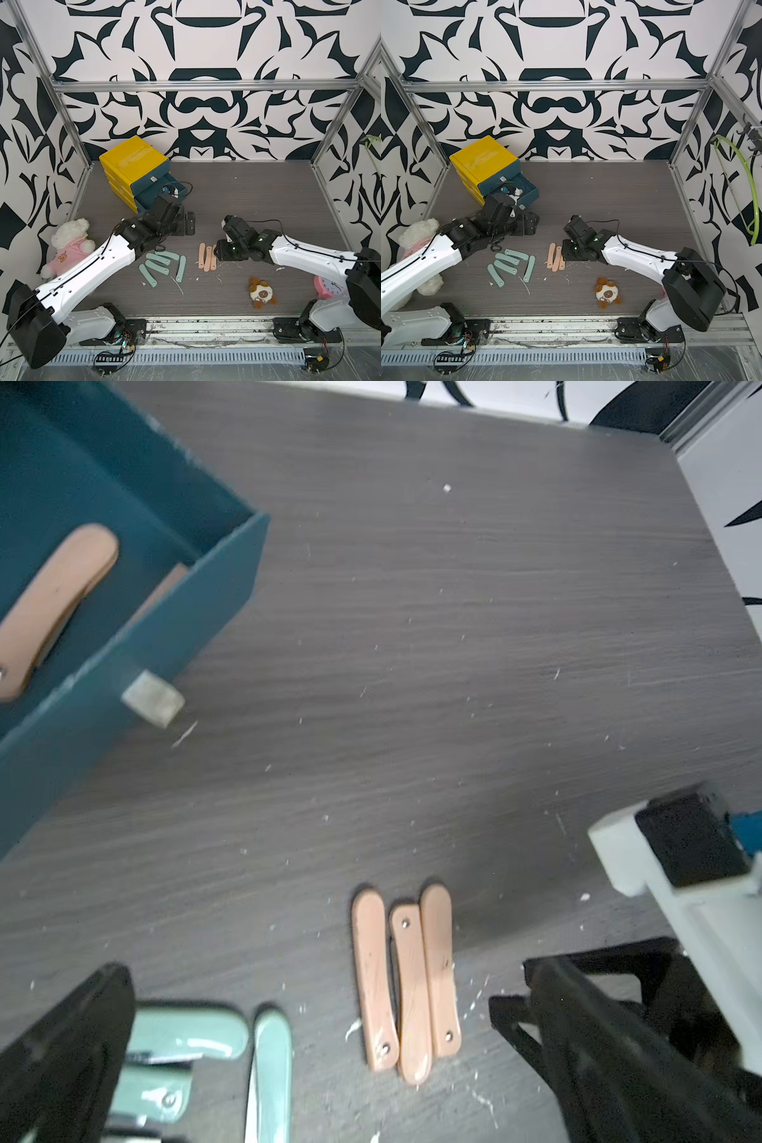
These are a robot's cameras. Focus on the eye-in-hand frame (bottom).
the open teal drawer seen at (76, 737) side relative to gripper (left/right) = Left
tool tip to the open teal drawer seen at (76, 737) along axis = 96 mm
